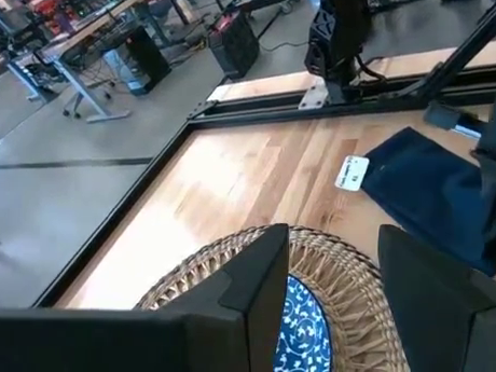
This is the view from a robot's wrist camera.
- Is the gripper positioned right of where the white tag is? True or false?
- False
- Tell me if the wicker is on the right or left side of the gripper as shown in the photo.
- Right
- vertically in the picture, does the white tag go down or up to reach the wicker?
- Down
